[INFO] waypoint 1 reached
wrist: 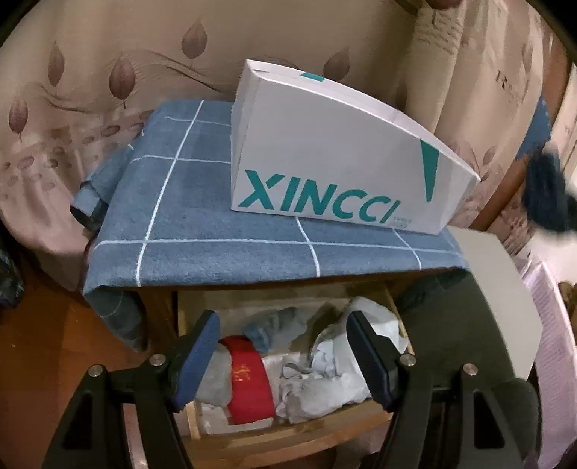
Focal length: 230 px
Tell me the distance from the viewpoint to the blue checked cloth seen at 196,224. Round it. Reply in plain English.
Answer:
17 centimetres or so.
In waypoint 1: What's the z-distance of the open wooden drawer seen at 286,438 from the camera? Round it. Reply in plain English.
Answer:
Roughly 18 centimetres from the viewpoint.
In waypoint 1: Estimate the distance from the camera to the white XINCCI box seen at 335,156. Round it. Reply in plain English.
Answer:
About 17 centimetres.
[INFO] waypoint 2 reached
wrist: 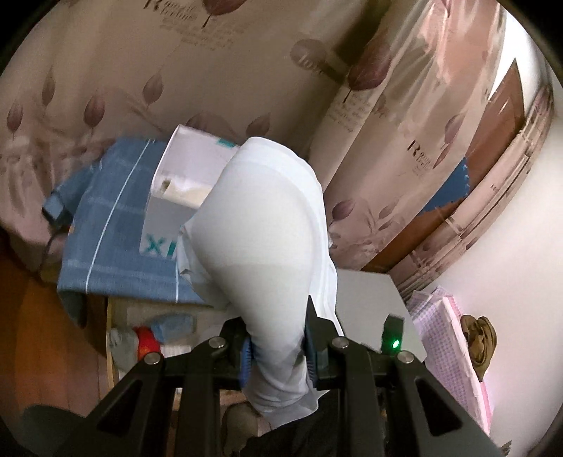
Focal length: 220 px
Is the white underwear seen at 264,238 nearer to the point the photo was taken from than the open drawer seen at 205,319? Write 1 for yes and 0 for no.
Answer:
1
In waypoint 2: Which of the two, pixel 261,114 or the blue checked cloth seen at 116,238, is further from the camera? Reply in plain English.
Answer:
Pixel 261,114 is the farther one.
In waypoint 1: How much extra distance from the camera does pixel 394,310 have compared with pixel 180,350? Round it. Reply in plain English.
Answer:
About 30 centimetres further away.
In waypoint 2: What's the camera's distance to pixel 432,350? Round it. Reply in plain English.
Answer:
Close to 93 centimetres.
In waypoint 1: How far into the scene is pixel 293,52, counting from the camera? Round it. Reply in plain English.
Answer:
About 36 centimetres from the camera.
